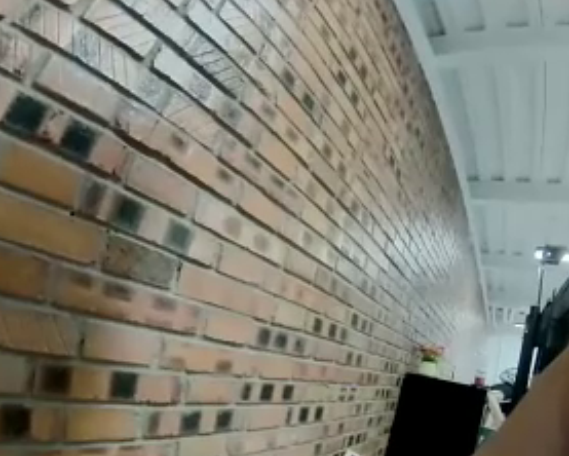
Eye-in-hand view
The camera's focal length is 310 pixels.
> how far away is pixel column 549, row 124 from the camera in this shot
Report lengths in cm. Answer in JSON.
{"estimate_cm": 175.8}
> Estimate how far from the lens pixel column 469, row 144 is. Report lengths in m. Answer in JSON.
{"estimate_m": 2.181}
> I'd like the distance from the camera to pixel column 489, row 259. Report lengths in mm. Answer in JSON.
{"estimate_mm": 3027}
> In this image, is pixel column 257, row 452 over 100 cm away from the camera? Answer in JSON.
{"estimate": false}
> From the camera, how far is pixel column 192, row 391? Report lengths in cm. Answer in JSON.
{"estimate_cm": 48.1}
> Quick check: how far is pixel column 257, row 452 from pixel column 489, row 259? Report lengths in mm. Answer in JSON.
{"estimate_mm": 3391}
